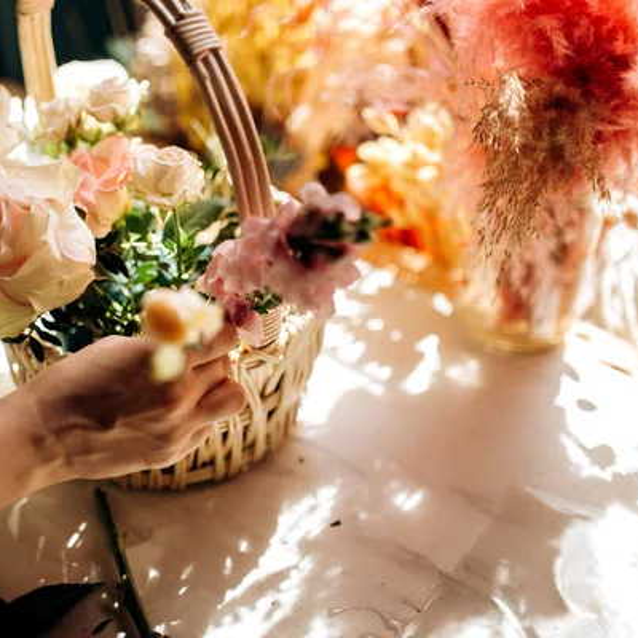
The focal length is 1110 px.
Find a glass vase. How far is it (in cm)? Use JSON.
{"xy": [533, 278], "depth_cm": 89.5}
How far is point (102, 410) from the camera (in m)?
0.687
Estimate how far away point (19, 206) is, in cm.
68.3
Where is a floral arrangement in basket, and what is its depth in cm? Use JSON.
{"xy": [101, 225], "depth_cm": 74.6}
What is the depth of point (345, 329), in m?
1.000
